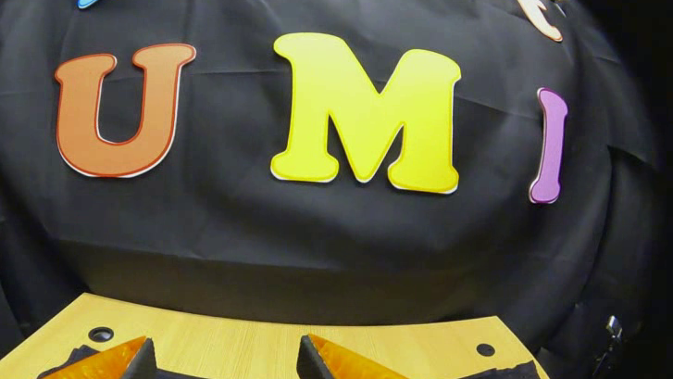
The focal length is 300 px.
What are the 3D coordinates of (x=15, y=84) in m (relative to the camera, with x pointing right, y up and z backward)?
(-0.674, 0.325, -0.331)

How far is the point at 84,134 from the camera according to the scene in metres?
0.42

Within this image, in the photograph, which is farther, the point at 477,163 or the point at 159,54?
the point at 477,163

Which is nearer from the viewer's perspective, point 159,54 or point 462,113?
point 159,54

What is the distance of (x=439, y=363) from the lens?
0.51m

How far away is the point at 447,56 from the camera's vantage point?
54.1 cm

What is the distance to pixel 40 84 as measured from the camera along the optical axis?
37.0 centimetres

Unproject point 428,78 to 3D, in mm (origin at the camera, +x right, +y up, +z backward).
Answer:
(198, 246, -537)

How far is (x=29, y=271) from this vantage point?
405 mm

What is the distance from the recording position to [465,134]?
569mm

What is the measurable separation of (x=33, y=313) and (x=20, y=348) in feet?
0.93

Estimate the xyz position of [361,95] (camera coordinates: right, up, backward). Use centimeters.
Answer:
(5.5, 18.9, -51.5)

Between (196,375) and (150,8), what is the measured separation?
825mm

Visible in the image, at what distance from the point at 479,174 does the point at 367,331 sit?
45.6cm

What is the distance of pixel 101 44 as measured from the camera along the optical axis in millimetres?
404

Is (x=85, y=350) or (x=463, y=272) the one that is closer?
(x=85, y=350)

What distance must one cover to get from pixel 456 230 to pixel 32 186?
3.049 feet

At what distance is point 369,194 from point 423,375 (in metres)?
0.42

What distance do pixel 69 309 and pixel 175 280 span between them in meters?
0.30

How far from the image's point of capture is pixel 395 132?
0.54 meters

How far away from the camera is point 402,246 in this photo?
570 mm
